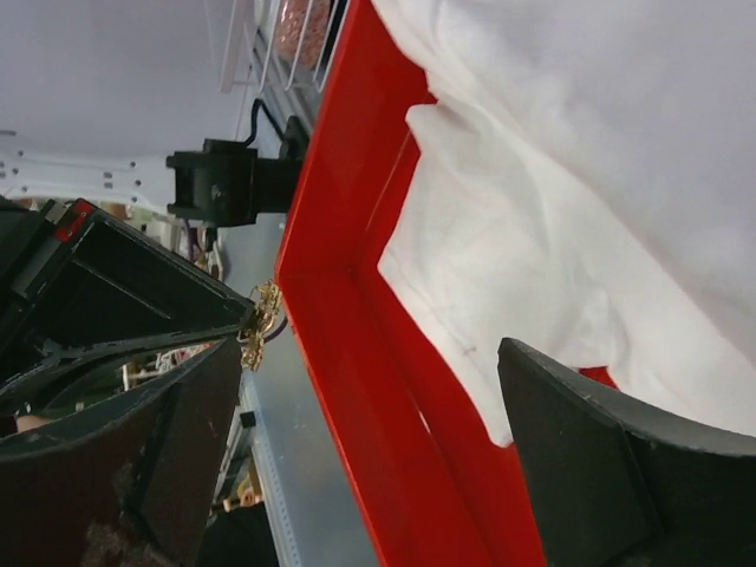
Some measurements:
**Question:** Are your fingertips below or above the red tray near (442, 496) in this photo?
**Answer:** Above

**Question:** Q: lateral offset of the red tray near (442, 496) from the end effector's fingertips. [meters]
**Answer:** Right: 0.051 meters

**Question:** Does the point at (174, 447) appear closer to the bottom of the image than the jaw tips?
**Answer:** Yes

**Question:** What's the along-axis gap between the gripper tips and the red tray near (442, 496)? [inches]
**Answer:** Approximately 0.8 inches

